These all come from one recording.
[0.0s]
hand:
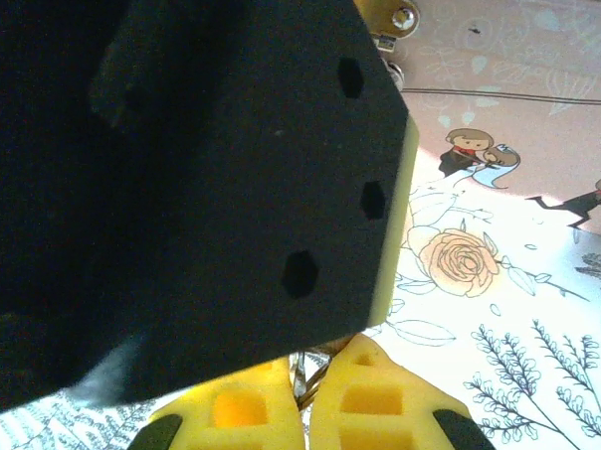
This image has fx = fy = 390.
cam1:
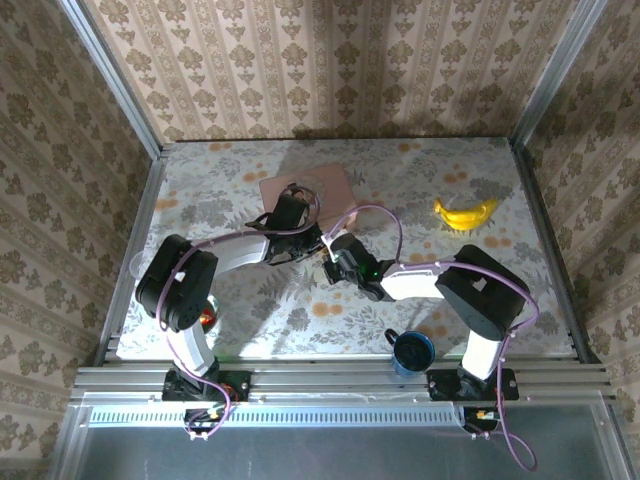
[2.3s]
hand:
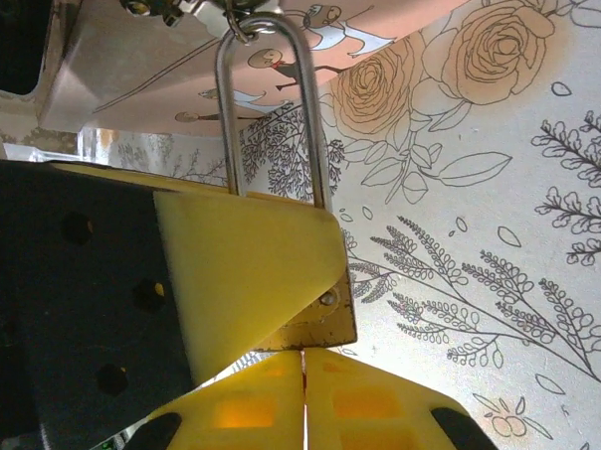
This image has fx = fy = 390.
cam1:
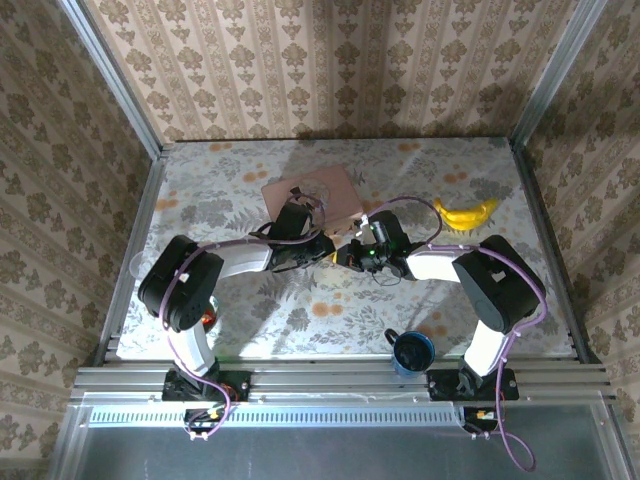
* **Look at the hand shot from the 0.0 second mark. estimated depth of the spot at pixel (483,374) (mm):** 128
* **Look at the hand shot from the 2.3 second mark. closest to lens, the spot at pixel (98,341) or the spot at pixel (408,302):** spot at pixel (98,341)
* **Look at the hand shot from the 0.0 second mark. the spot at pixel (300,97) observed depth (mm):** 45
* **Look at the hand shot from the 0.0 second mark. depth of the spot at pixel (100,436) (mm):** 123
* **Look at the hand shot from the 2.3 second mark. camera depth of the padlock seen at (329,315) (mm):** 90
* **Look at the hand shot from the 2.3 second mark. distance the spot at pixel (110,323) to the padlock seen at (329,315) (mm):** 46
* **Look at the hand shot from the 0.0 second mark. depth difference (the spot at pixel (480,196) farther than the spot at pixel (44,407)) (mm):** 28
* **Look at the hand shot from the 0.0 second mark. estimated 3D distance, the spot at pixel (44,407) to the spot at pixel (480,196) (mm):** 175
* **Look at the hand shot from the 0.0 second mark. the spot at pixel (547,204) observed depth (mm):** 146
